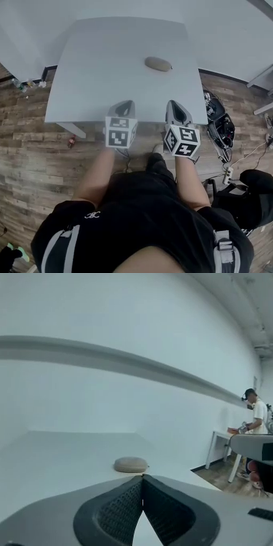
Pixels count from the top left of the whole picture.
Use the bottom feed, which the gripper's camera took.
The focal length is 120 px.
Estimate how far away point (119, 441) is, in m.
1.024
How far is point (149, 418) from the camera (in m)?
1.416
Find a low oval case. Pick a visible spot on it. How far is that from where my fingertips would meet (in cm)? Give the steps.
Where the fingertips would meet: pixel (147, 470), depth ≈ 11.0 cm
Low oval case: pixel (130, 465), depth ≈ 59.8 cm
Forward = object depth - fingertip depth = 59.8 - 11.0 = 48.8 cm
Right of the fingertips ≈ -5.3 cm
Down from the fingertips ≈ 20.7 cm
Distance = √(forward² + right² + down²) = √(48.8² + (-5.3)² + 20.7²) = 53.3 cm
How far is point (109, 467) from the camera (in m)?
0.617
